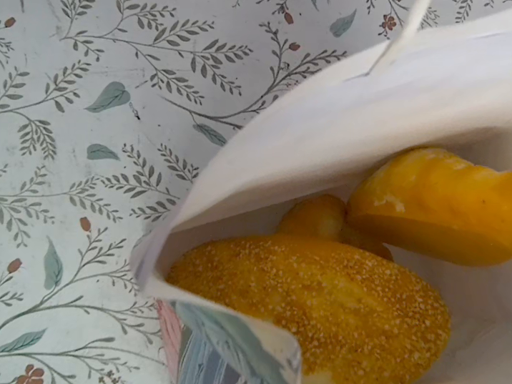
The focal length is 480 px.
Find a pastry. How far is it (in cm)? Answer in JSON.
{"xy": [459, 212], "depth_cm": 22.6}
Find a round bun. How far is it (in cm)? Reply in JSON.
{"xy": [368, 322], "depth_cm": 22.9}
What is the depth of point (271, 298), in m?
0.229
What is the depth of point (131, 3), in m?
0.374
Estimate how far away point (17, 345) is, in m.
0.315
